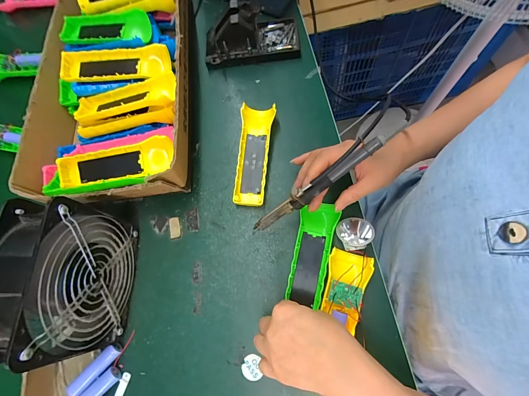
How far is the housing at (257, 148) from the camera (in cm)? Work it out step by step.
Edges: (258, 110), (249, 206)
Physical span across the view ≈ 14.1 cm
Span in the image = √((258 - 249)² + (206 - 110)²) = 96 px
Focal length ≈ 270 px
Depth = focal length · physical span / span in the image = 270 · 14.1 / 96 = 39.7 cm
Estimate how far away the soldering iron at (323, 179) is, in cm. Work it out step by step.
Edges: (257, 230), (386, 138)
Physical span across the view ≈ 17.8 cm
Span in the image = √((386 - 257)² + (230 - 138)²) = 158 px
Depth = focal length · physical span / span in the image = 270 · 17.8 / 158 = 30.4 cm
